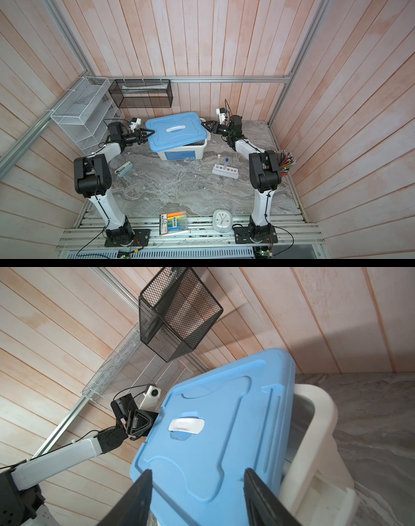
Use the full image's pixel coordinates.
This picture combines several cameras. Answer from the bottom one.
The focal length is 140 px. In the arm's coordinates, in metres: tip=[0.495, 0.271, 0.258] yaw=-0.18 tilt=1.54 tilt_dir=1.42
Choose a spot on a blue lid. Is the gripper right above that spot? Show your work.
Blue lid: pixel (213, 423)
Where the gripper would land: (244, 506)
Error right in the picture ≈ -0.010 m
Error up in the picture ≈ 0.092 m
Picture right, in the arm's axes = (cos(yaw), sin(yaw)) = (cos(-0.18), sin(-0.18)) = (0.984, -0.179)
Picture up, in the arm's axes = (-sin(yaw), cos(yaw)) = (0.179, 0.984)
Move = error right · picture right + error up · picture up = -0.010 · (0.984, -0.179) + 0.092 · (0.179, 0.984) = (0.007, 0.092) m
Goal = tip + move = (0.495, 0.271) + (0.007, 0.092) = (0.502, 0.363) m
Length of the move = √(0.007² + 0.092²) = 0.092 m
Lined up (within 0.02 m)? 0.092 ≥ 0.02, so no
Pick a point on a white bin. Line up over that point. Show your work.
White bin: pixel (319, 446)
Where the gripper would land: (244, 506)
Error right in the picture ≈ 0.068 m
Error up in the picture ≈ 0.022 m
Picture right, in the arm's axes = (cos(yaw), sin(yaw)) = (cos(-0.18), sin(-0.18)) = (0.984, -0.179)
Picture up, in the arm's axes = (-sin(yaw), cos(yaw)) = (0.179, 0.984)
Move = error right · picture right + error up · picture up = 0.068 · (0.984, -0.179) + 0.022 · (0.179, 0.984) = (0.071, 0.009) m
Goal = tip + move = (0.495, 0.271) + (0.071, 0.009) = (0.566, 0.280) m
Length of the move = √(0.071² + 0.009²) = 0.072 m
Lined up to begin with (within 0.02 m)? 0.072 ≥ 0.02, so no
